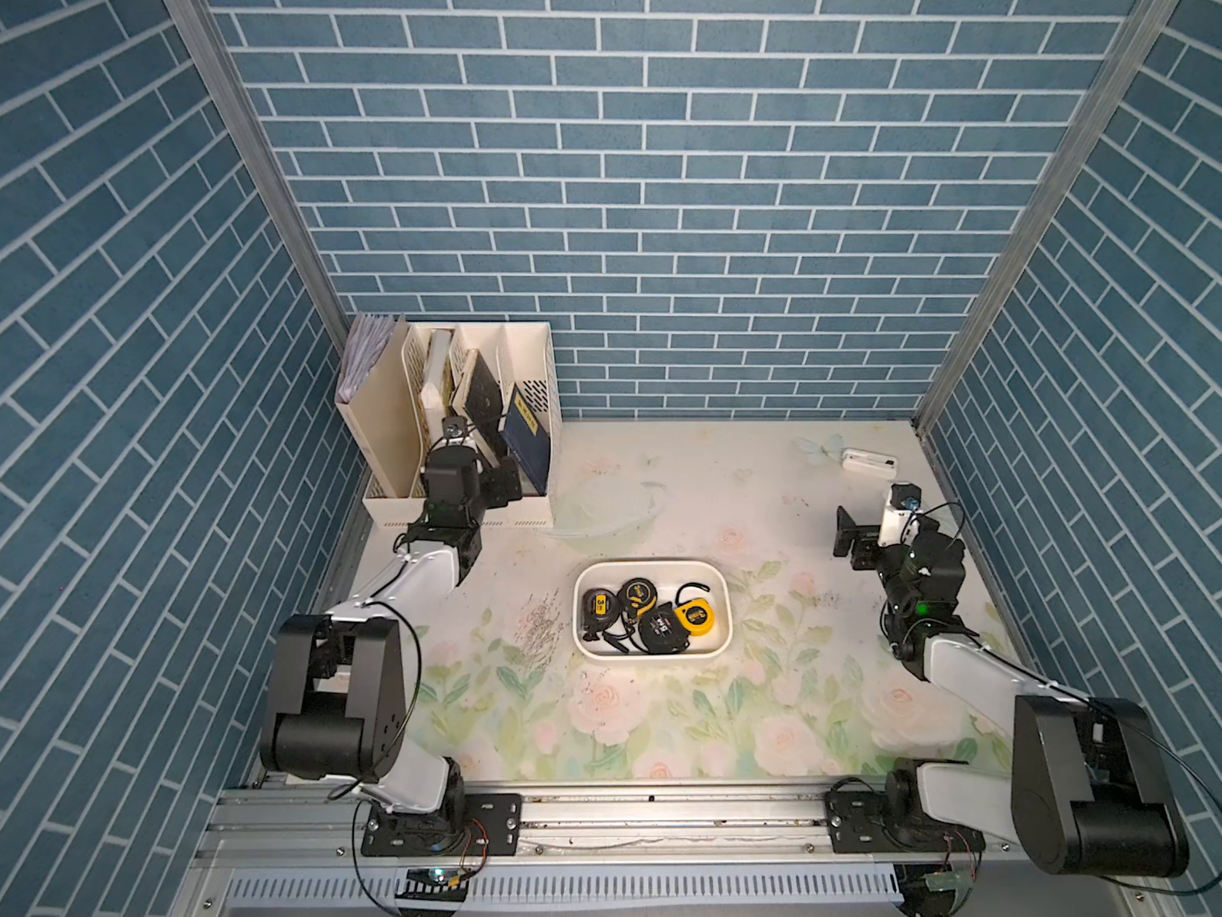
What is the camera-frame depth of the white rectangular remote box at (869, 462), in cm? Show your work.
True span ≈ 11.5 cm
Opposite edges: (841, 455), (897, 469)
Span in the image = √((897 − 841)² + (469 − 455)²) = 58 px
Focal length ≈ 570 px
Depth = focal length × true span ÷ span in the image = 570 × 11.5 ÷ 58 = 113.0 cm
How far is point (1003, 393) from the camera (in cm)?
101.7
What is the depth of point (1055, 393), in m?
0.89
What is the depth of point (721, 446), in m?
1.21
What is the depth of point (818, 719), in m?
0.84
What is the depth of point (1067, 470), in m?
0.86
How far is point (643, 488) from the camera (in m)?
1.12
